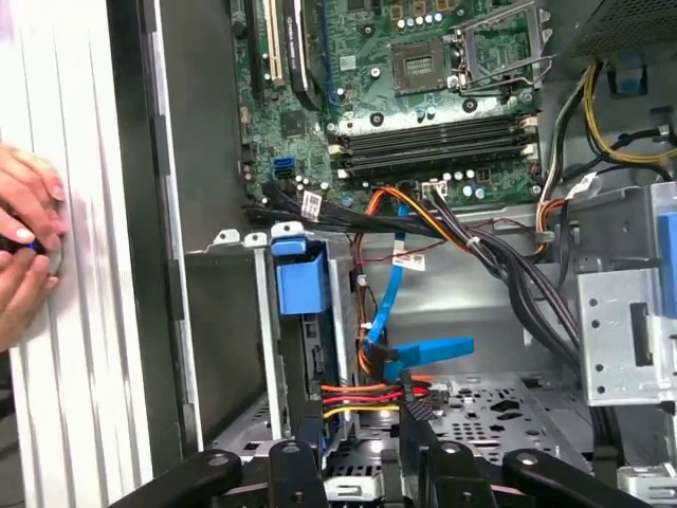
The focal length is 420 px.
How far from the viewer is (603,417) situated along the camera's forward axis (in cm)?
20.9

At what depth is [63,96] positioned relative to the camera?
1.406 ft

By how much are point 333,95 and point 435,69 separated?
85 mm

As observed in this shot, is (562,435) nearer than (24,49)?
Yes

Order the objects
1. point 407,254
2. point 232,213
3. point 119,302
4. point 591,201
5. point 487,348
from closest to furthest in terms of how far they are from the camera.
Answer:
point 591,201
point 407,254
point 232,213
point 487,348
point 119,302

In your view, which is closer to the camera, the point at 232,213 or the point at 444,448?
the point at 444,448

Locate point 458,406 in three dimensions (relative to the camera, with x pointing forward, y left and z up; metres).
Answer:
(0.314, -0.092, -0.111)

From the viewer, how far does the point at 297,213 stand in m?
0.30

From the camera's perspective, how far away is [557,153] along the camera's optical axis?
0.32m

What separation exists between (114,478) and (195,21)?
0.43 metres

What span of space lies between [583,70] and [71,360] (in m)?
0.54

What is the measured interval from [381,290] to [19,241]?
1.099 feet

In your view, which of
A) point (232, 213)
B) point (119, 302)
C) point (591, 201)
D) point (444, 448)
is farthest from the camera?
point (119, 302)

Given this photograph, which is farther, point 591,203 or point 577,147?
point 577,147

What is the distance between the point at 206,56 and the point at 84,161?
0.687 ft

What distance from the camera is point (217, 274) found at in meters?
0.30

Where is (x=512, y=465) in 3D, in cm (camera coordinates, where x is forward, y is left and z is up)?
(10.6, -4.5, -5.3)

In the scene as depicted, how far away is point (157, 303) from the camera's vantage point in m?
0.22

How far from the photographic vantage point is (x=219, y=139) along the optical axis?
12.27 inches

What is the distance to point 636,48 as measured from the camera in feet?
0.95

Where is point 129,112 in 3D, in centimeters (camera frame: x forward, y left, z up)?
(21.7, 10.8, 7.6)

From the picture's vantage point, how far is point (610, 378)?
189 mm

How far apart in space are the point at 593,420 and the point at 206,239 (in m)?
0.24
